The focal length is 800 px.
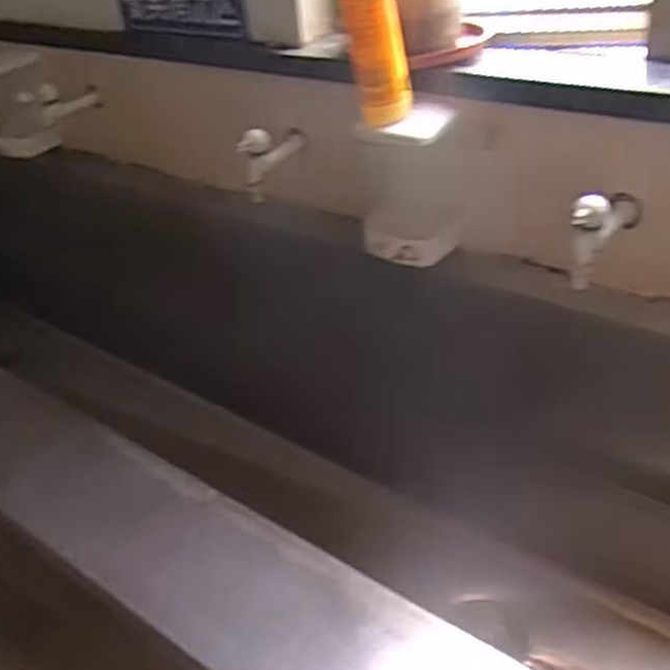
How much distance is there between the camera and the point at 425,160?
3.432 ft

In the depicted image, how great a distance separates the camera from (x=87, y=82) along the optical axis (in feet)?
4.939

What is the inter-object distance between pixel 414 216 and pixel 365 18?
0.909ft

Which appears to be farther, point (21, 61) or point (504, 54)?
point (21, 61)

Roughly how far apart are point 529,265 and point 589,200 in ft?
0.671

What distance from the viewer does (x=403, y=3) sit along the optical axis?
3.133 ft

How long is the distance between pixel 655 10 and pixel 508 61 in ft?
0.567

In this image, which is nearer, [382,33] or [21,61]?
[382,33]

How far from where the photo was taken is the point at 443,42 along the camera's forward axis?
3.292 ft

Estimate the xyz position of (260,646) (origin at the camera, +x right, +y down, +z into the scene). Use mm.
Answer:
(-83, 349, 883)

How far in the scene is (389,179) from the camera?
1.069m

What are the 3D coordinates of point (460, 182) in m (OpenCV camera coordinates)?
(0.162, -0.197, 1.041)

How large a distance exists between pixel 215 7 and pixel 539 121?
0.530 meters

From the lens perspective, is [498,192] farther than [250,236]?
No

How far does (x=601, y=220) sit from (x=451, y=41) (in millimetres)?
324

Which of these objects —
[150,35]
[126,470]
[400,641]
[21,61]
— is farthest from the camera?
[21,61]

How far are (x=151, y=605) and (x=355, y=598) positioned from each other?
9.56 inches

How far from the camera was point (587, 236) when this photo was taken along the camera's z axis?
88.0cm

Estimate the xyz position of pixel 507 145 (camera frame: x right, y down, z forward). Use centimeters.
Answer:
(21.2, -23.3, 99.0)

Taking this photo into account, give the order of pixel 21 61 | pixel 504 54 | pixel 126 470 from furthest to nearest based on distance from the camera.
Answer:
pixel 21 61 > pixel 126 470 > pixel 504 54

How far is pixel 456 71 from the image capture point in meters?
1.016

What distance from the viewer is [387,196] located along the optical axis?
3.539ft

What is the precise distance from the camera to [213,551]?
39.61 inches
